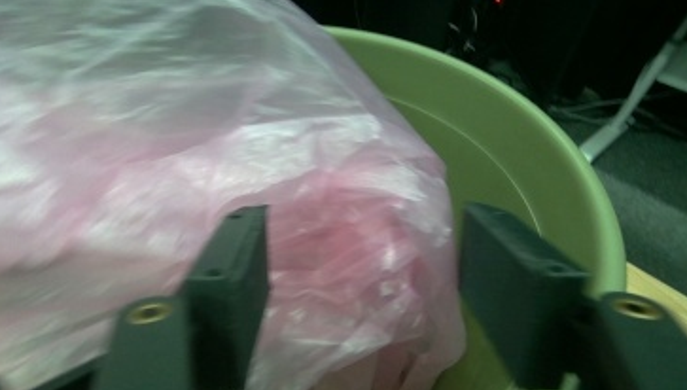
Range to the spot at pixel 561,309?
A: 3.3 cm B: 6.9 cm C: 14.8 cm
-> B: 6.9 cm
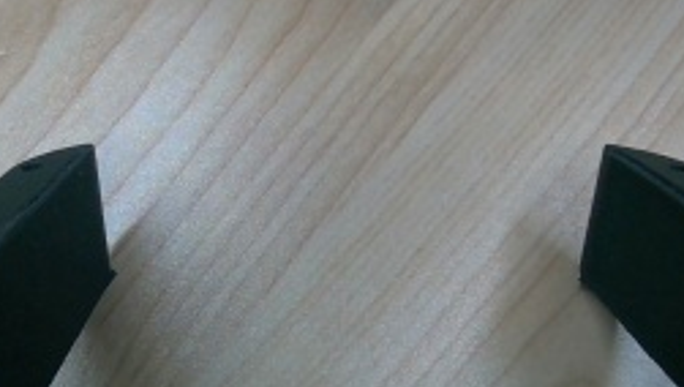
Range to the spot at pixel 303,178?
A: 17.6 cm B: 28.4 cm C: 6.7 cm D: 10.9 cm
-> D: 10.9 cm
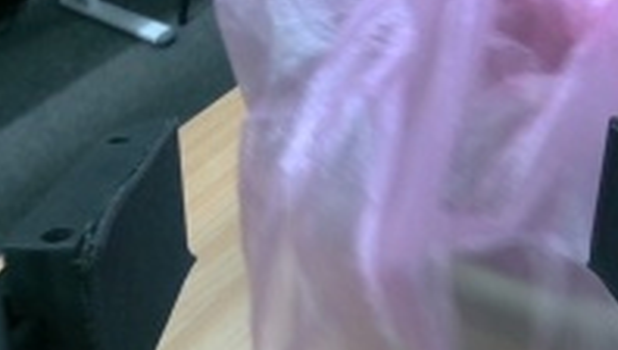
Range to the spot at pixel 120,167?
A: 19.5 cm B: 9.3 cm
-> B: 9.3 cm
